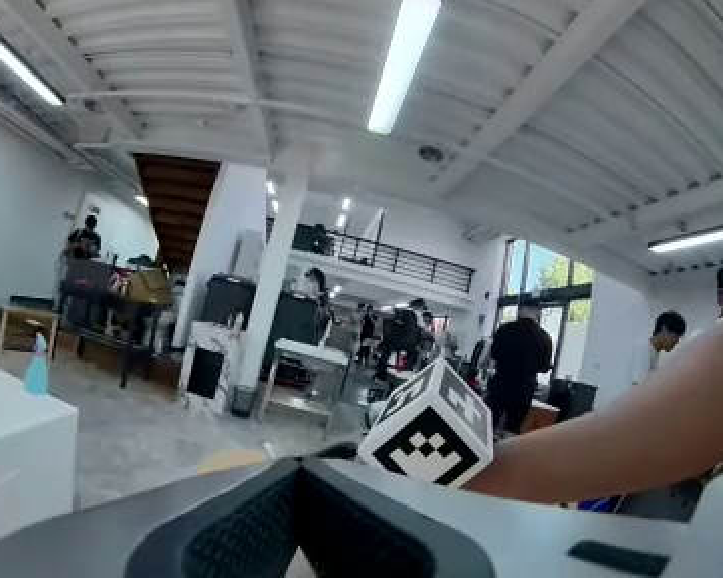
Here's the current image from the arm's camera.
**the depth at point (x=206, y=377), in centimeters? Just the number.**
236.1

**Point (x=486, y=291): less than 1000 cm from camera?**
Yes.

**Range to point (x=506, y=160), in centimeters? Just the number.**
275.9

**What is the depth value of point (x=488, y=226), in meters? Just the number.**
3.551

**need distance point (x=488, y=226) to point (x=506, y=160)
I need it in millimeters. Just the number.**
930

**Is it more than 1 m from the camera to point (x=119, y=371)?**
Yes.

